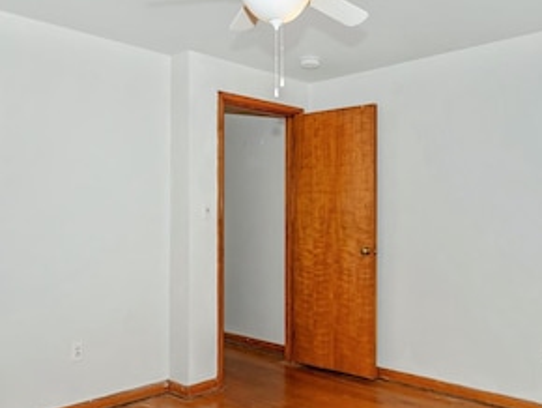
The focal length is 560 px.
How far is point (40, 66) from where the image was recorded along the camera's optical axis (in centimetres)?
346

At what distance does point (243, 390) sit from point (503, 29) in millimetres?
2965

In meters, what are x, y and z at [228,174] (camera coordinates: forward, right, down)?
(5.68, -0.40, -0.28)

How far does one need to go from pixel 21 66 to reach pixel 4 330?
4.95ft

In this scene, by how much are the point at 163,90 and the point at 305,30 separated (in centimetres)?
116

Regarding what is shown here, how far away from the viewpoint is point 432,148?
3.95m

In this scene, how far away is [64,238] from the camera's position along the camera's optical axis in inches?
139

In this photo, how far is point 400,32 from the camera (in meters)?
3.45

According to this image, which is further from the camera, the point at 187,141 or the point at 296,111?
the point at 296,111

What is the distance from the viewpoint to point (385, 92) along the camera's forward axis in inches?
168

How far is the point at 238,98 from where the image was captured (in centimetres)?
418

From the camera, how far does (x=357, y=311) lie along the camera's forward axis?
420 cm

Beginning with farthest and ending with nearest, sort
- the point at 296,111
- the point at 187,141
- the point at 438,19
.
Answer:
the point at 296,111 > the point at 187,141 > the point at 438,19

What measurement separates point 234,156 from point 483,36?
2752mm

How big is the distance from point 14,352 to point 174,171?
154 centimetres

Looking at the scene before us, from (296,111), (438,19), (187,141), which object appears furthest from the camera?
(296,111)

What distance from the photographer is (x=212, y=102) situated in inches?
160

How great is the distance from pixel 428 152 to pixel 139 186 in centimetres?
205

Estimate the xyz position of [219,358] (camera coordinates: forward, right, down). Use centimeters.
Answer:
(406, -36, 113)

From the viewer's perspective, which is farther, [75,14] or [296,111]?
[296,111]

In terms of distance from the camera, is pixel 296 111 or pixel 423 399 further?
pixel 296 111

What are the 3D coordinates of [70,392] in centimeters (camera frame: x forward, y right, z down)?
(352, -123, 117)

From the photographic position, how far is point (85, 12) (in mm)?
3267
